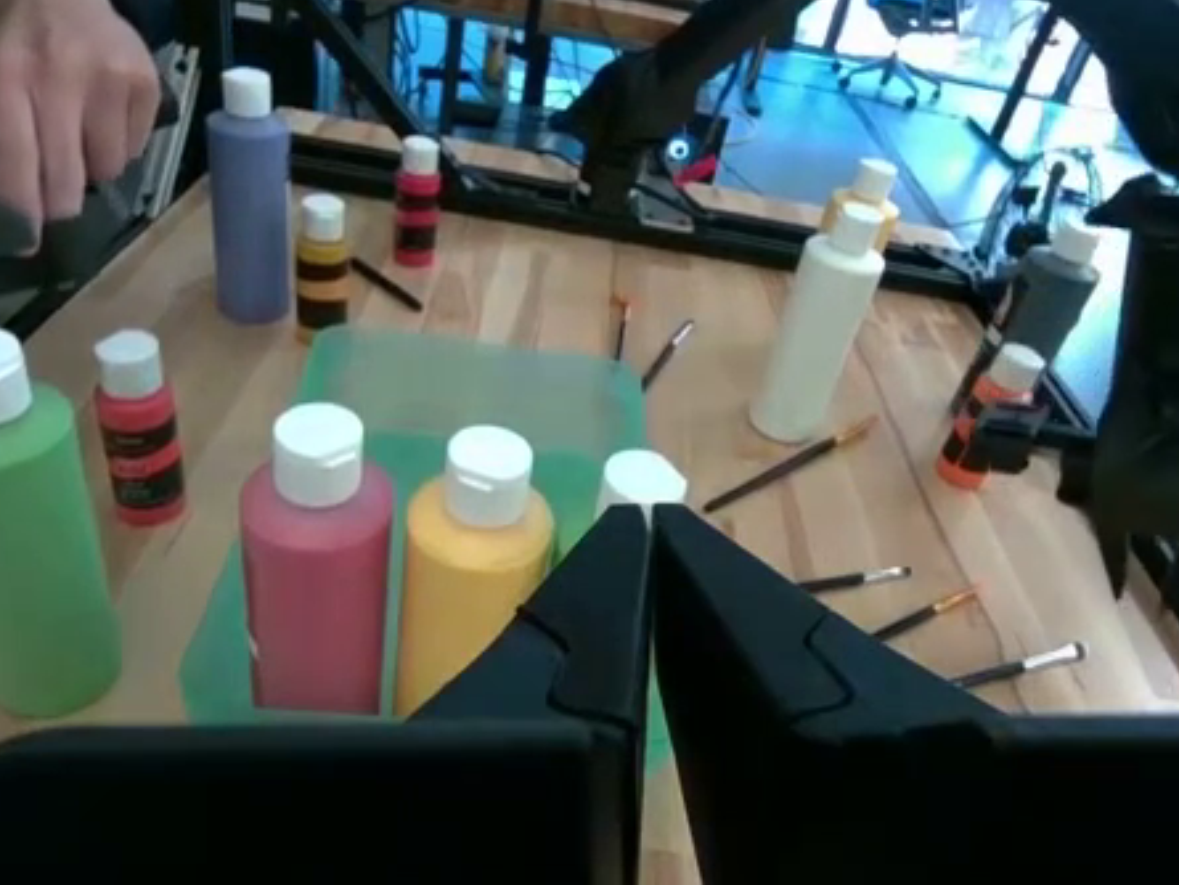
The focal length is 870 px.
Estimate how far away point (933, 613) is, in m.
0.48
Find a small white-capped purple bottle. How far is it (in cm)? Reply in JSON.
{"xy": [245, 128], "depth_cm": 52.1}
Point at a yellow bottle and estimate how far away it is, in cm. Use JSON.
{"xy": [478, 518], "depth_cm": 27.4}
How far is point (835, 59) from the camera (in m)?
4.68
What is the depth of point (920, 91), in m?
4.68
